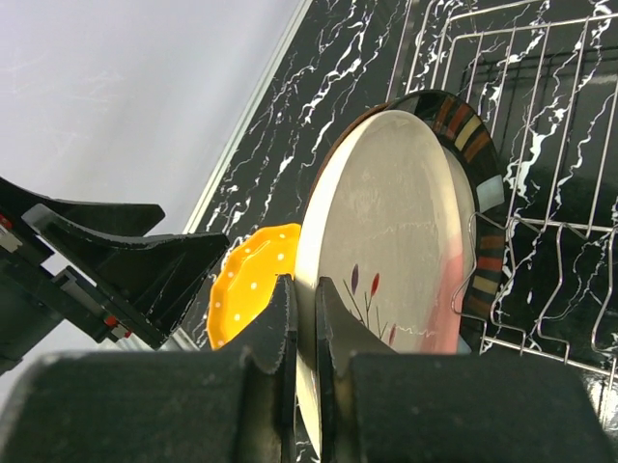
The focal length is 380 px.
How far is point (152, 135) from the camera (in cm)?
59.4
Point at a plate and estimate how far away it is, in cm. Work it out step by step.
Position in the image: (241, 291)
Endpoints: (207, 325), (297, 225)
Size in the image = √((297 − 207)² + (325 − 225)²) = 135 px
Actual size ≈ 16.9 cm
Distance from the camera = focal length × actual size / size in the image = 380 × 16.9 / 135 = 47.6 cm
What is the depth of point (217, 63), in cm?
61.5
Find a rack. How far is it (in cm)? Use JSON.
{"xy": [435, 69], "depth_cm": 43.8}
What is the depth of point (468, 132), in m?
0.29
